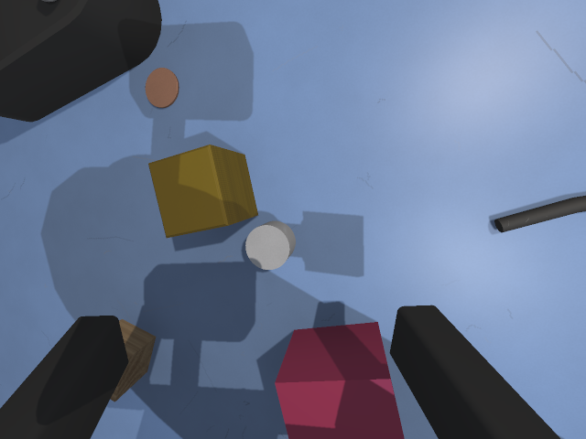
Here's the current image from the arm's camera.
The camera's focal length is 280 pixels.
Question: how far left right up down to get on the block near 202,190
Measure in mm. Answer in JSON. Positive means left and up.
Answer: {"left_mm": 24, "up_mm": 35}

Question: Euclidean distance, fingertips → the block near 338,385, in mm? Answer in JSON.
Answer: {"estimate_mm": 51}

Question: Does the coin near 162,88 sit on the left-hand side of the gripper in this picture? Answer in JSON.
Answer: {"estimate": true}

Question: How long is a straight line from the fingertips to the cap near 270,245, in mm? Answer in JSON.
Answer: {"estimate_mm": 62}

